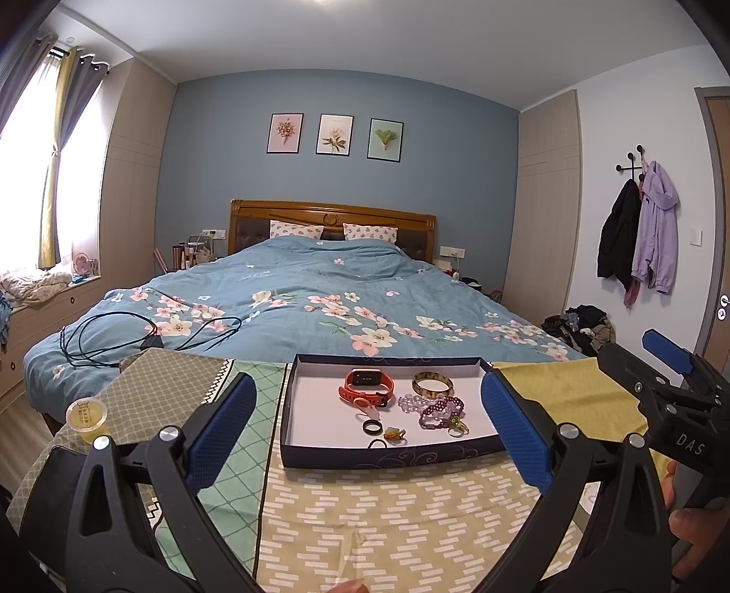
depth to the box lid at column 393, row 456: 0.23 m
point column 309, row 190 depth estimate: 2.29 m
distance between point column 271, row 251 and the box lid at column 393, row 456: 1.75 m
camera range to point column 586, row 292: 1.56 m
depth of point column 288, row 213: 2.23 m
